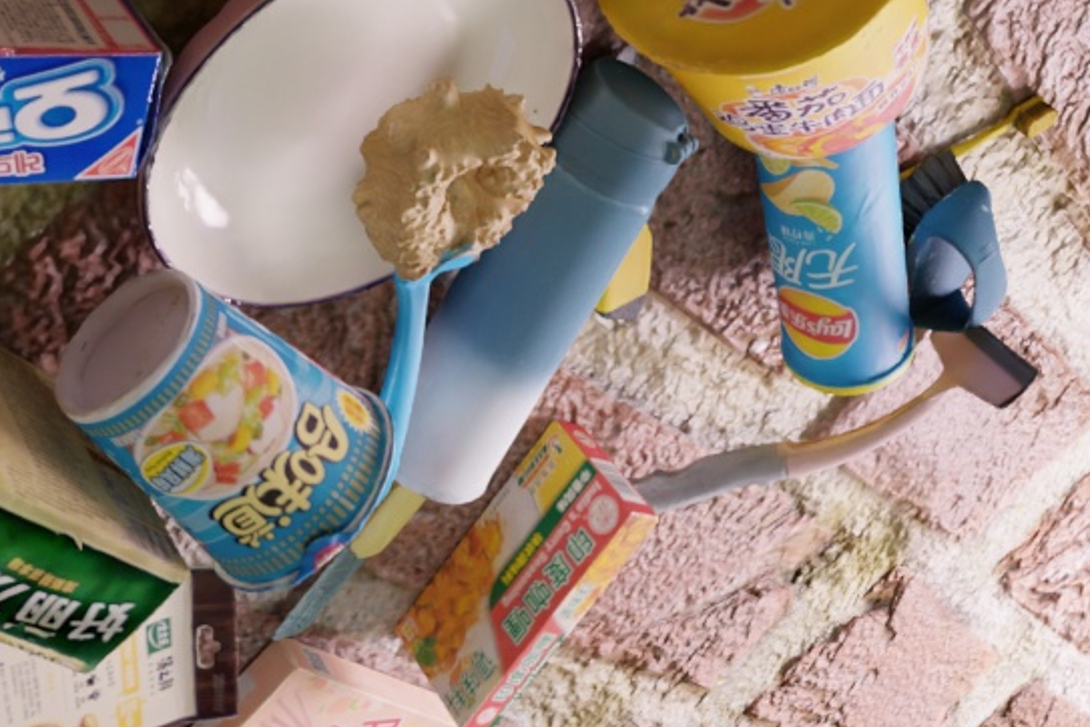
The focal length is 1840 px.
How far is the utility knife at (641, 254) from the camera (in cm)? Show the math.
Edges: (632, 49), (610, 320)
True span across the line of sight ≈ 13.0 cm
Apparent span = √((632 - 610)² + (320 - 49)²) = 272 px
Depth = focal length · true span / apparent span = 1840 · 13.0 / 272 = 87.9 cm
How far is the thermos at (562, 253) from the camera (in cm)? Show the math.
Edges: (655, 81), (404, 489)
True span across the line of sight ≈ 21.9 cm
Apparent span = √((655 - 404)² + (489 - 81)²) = 479 px
Depth = focal length · true span / apparent span = 1840 · 21.9 / 479 = 84.1 cm
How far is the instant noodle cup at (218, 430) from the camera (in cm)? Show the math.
Edges: (55, 395), (412, 395)
True span across the line of sight ≈ 14.0 cm
Apparent span = 412 - 55 = 357 px
Depth = focal length · true span / apparent span = 1840 · 14.0 / 357 = 72.2 cm
